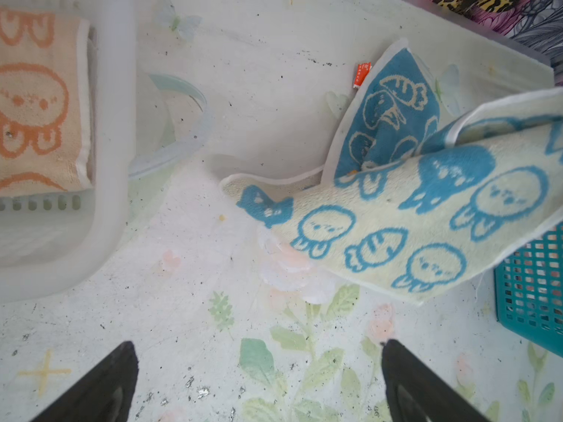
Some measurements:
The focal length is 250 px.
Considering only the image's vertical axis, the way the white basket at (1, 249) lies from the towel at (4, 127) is down.
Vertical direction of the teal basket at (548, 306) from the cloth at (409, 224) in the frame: down
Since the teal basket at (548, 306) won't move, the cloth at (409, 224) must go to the right in the image to meet it.
